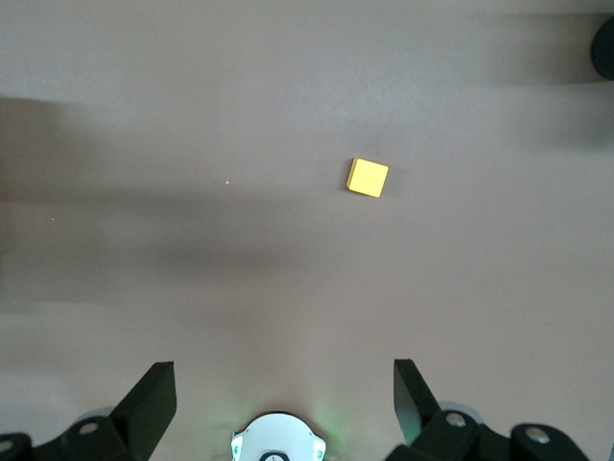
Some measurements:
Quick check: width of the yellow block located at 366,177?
5.8 centimeters
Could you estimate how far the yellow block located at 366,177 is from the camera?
57.3 centimeters
